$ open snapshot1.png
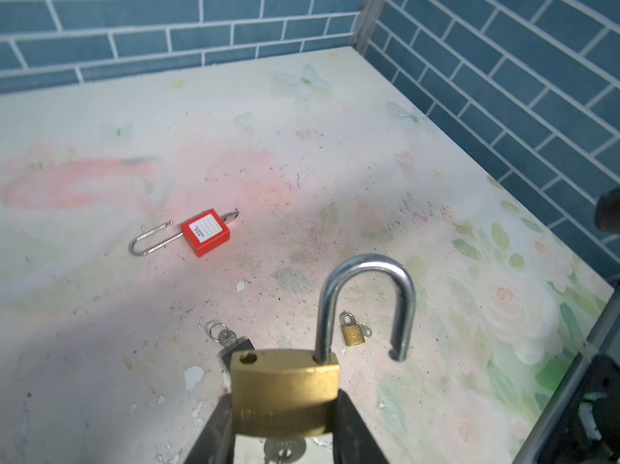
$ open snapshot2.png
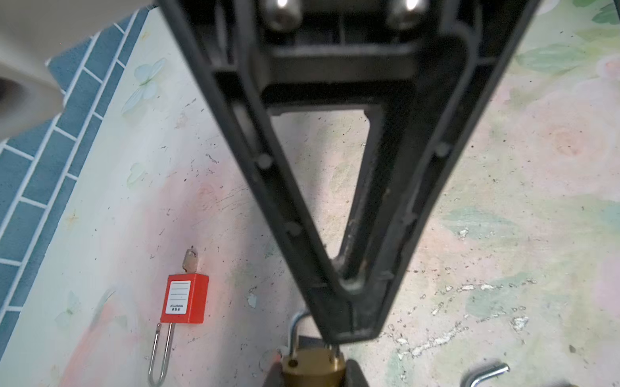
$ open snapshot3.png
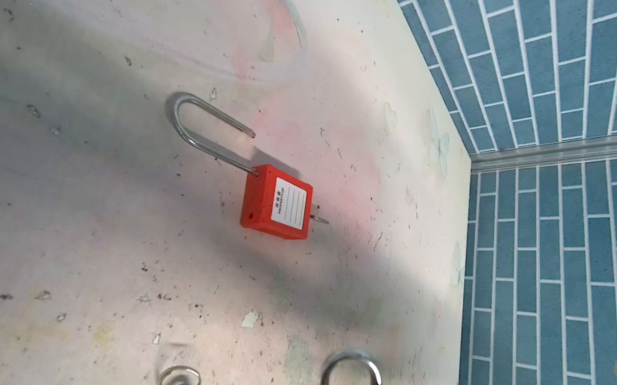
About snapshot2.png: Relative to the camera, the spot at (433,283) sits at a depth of 7.9 in.
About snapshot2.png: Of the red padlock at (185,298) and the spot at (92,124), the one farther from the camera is the spot at (92,124).
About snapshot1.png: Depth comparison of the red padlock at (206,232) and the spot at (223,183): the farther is the spot at (223,183).
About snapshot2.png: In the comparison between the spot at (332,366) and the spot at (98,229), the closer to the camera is the spot at (332,366).
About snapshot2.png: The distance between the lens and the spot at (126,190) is 16.0 in.
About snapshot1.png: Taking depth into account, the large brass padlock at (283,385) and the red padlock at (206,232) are 9.9 in apart.
